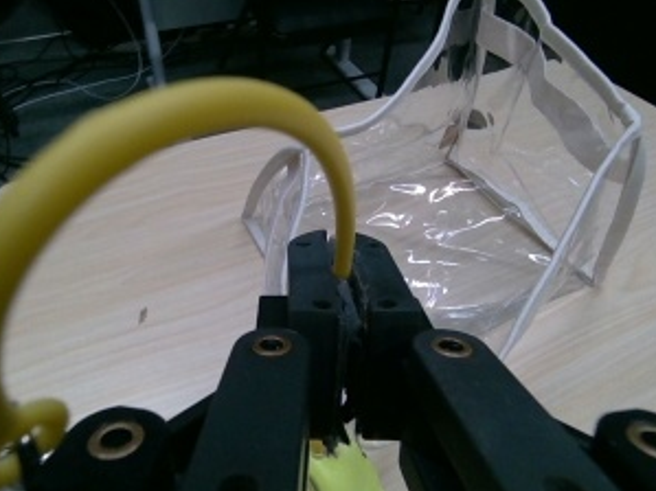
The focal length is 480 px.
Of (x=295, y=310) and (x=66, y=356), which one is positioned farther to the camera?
(x=66, y=356)

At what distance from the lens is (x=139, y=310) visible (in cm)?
38.2

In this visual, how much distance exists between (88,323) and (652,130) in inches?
26.88

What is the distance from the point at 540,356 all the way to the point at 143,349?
30.9cm

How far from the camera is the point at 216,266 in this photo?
1.380 feet

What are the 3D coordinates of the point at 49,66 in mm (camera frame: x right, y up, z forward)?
(-1179, 758, 1923)

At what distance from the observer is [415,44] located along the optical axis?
88.64 inches

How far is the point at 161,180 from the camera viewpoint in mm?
494

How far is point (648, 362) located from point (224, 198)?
0.393 m

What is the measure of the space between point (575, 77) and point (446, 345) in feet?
1.090

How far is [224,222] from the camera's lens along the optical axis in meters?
0.459

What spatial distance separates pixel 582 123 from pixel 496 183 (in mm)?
182

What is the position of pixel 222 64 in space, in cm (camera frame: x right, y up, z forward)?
(-44.3, 75.8, 196.6)

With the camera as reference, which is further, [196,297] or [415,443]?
[196,297]

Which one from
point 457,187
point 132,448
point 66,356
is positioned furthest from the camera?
point 457,187

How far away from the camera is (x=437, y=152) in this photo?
523 millimetres

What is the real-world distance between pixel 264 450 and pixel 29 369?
0.364 metres

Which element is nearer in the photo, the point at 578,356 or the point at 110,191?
the point at 578,356

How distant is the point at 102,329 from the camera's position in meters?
0.366

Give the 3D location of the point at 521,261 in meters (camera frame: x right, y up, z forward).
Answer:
(0.176, -0.015, 0.450)

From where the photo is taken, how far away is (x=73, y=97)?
1.777 metres

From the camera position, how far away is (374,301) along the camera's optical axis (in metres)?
0.086

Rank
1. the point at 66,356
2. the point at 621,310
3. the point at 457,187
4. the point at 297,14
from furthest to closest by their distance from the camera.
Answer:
1. the point at 297,14
2. the point at 457,187
3. the point at 621,310
4. the point at 66,356
